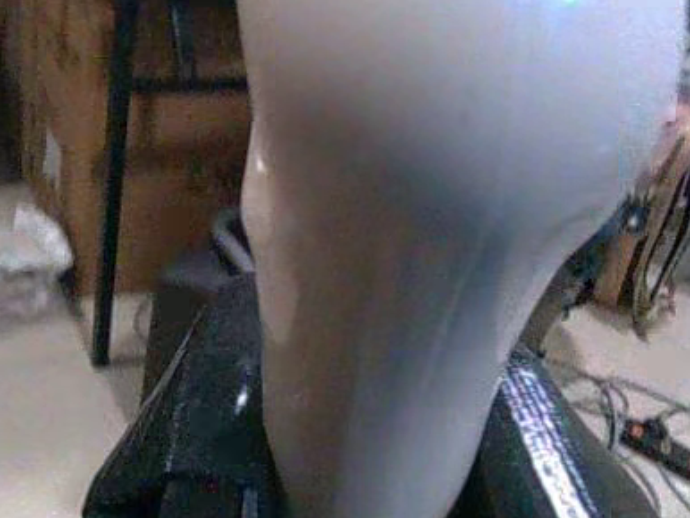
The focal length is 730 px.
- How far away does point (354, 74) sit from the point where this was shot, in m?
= 0.056
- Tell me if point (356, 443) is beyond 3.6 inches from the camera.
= no
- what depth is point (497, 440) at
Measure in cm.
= 6.3
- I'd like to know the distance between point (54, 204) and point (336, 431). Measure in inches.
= 51.1
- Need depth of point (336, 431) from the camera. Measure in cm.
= 5.8
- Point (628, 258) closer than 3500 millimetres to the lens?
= yes
